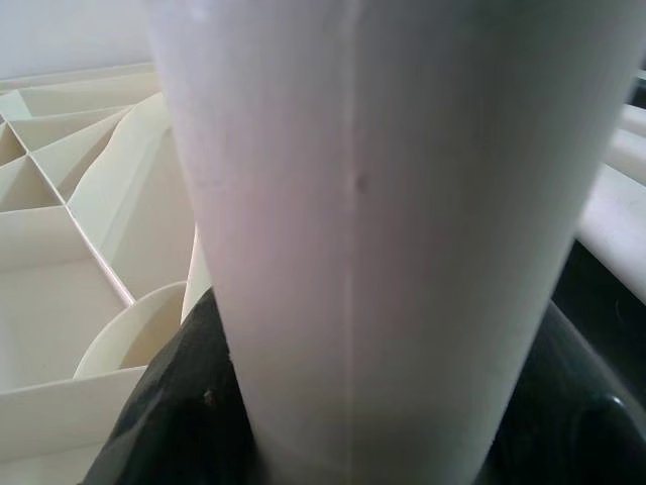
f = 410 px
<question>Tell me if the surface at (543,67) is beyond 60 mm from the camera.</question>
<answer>Nope.</answer>
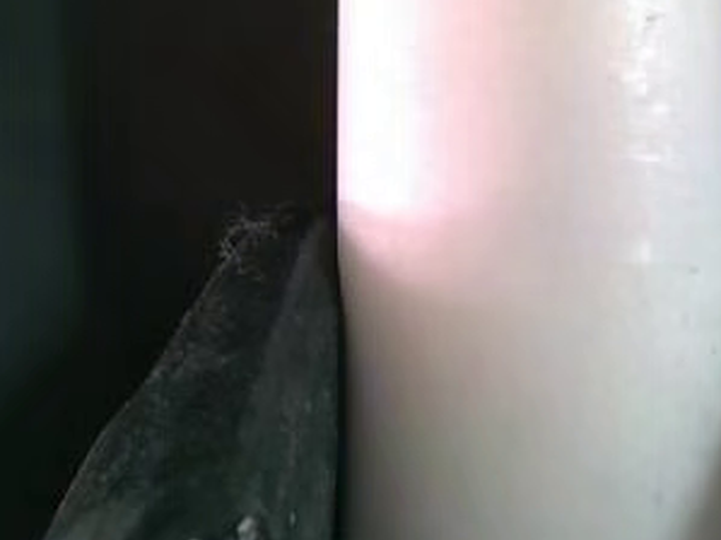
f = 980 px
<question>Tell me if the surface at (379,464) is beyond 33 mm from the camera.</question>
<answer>Yep.</answer>
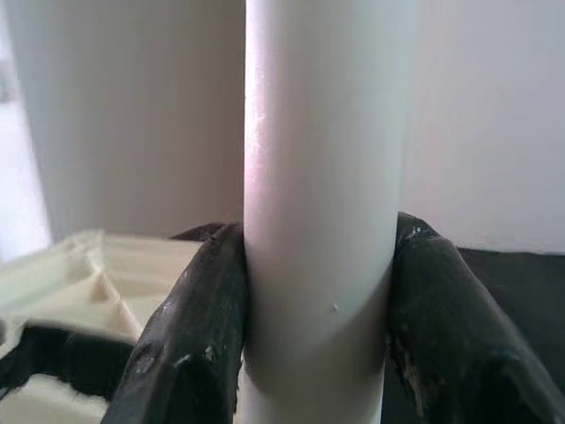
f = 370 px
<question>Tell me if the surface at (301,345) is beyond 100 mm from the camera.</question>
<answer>Nope.</answer>
